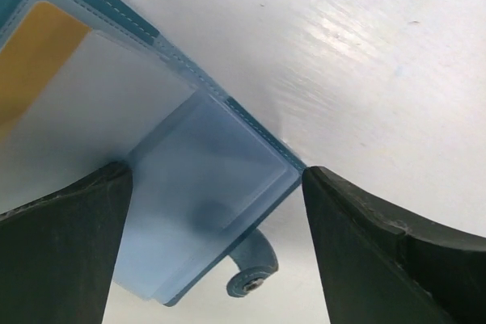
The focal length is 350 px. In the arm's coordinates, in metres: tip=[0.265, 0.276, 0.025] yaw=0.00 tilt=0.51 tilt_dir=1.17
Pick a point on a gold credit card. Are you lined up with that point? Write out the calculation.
Gold credit card: pixel (44, 40)
Going straight down, the gripper lands at: (212, 162)
Gap right in the picture ≈ -0.054 m
Gap up in the picture ≈ 0.059 m
Picture right, in the arm's axes = (cos(yaw), sin(yaw)) = (cos(0.00), sin(0.00)) = (1.000, 0.000)
Picture up, in the arm's axes = (-sin(yaw), cos(yaw)) = (0.000, 1.000)
Move = gap right × picture right + gap up × picture up = -0.054 × (1.000, 0.000) + 0.059 × (0.000, 1.000) = (-0.054, 0.059) m
Target = tip + move = (0.265, 0.276) + (-0.054, 0.059) = (0.211, 0.335) m
Length of the move = √((-0.054)² + 0.059²) = 0.080 m
Lined up (within 0.02 m)? 0.080 ≥ 0.02, so no
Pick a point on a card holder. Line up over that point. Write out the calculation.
Card holder: pixel (57, 90)
Going straight down, the gripper lands at: (212, 162)
Gap right in the picture ≈ -0.054 m
Gap up in the picture ≈ 0.042 m
Picture right, in the arm's axes = (cos(yaw), sin(yaw)) = (cos(0.00), sin(0.00)) = (1.000, 0.000)
Picture up, in the arm's axes = (-sin(yaw), cos(yaw)) = (0.000, 1.000)
Move = gap right × picture right + gap up × picture up = -0.054 × (1.000, 0.000) + 0.042 × (0.000, 1.000) = (-0.054, 0.042) m
Target = tip + move = (0.265, 0.276) + (-0.054, 0.042) = (0.211, 0.318) m
Length of the move = √((-0.054)² + 0.042²) = 0.068 m
Lined up before the move (within 0.02 m)? 0.068 ≥ 0.02, so no
